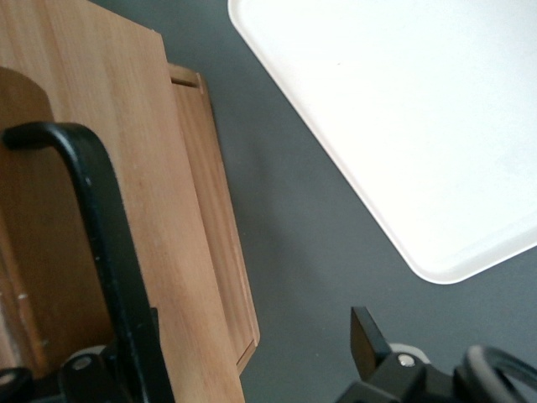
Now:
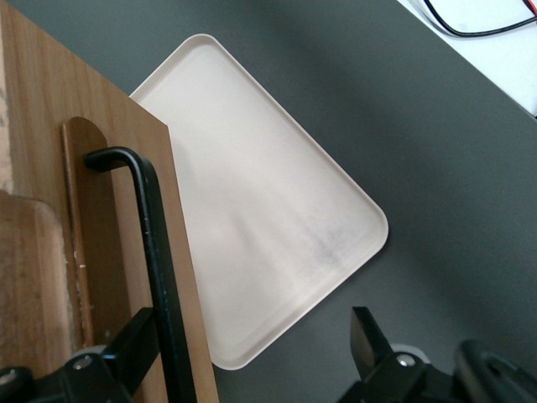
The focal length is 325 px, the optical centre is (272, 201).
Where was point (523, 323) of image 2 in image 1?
out of view
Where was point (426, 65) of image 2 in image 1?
out of view
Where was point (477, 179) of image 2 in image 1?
out of view
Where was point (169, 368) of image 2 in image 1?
moved
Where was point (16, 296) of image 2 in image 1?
out of view
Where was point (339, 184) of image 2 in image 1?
out of view
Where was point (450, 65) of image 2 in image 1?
out of view
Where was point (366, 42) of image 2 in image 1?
out of view
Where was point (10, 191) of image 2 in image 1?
out of view
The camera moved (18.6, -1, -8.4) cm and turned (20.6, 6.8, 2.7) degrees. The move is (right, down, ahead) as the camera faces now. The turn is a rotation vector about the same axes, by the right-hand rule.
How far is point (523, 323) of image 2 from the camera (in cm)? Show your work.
Match in image 1: out of view, so can't triangulate
Estimated depth ≈ 33.0 cm
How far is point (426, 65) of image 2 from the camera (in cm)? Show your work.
Match in image 1: out of view, so can't triangulate
Estimated depth ≈ 38.2 cm
